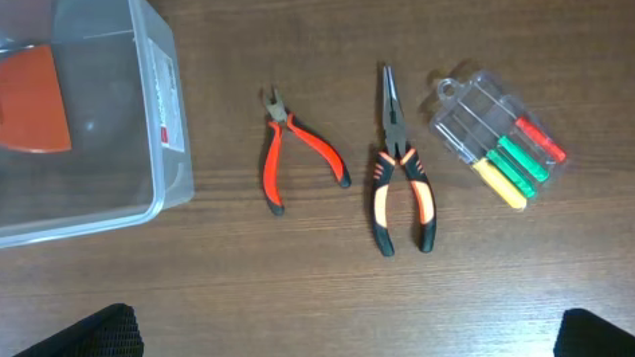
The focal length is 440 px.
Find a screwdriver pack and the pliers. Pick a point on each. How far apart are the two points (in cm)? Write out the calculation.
Screwdriver pack: pixel (483, 124), depth ~ 39.3 cm
Pliers: pixel (275, 108), depth ~ 39.1 cm
Gap across the image ~ 18.8 cm
Depth gap = 39.3 - 39.1 = 0.2 cm
Distance = sqrt(gap across the image**2 + depth gap**2) = sqrt(18.8**2 + 0.2**2) = 18.8 cm
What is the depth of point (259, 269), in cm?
39.4
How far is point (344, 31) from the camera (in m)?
0.40
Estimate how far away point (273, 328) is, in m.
0.39
